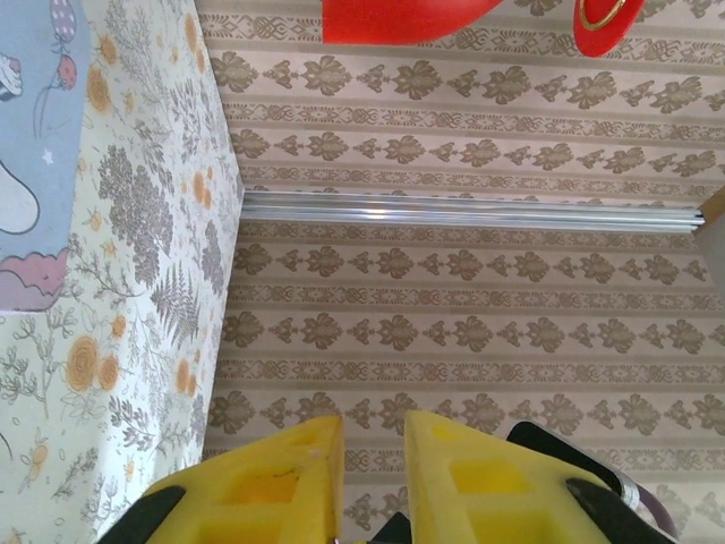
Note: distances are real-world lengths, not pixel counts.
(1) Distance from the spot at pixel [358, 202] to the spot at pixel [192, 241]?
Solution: 40 centimeters or so.
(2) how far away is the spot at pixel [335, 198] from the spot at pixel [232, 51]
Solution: roughly 34 centimeters
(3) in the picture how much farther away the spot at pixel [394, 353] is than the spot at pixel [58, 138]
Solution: Estimated 59 centimeters.
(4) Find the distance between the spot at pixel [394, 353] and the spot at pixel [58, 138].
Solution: Roughly 65 centimeters.
